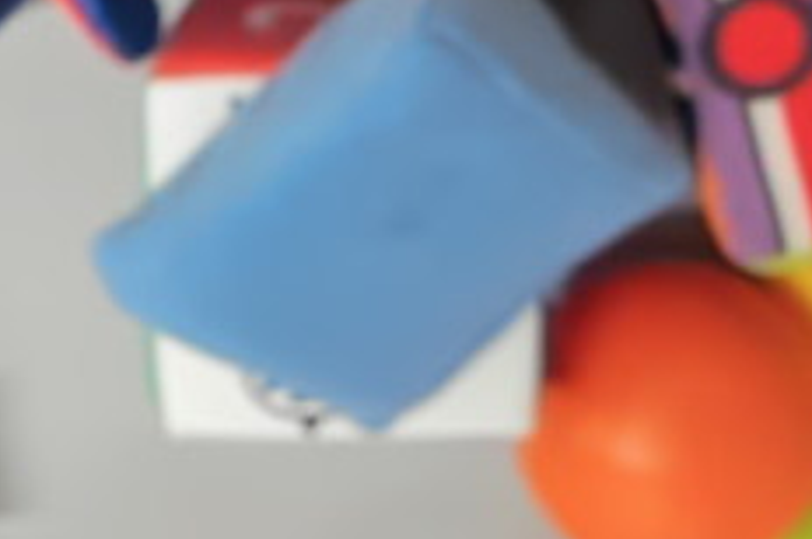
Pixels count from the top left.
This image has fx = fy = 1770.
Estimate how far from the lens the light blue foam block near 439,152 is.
That's 0.282 m.
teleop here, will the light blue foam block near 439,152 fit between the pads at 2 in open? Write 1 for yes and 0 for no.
0
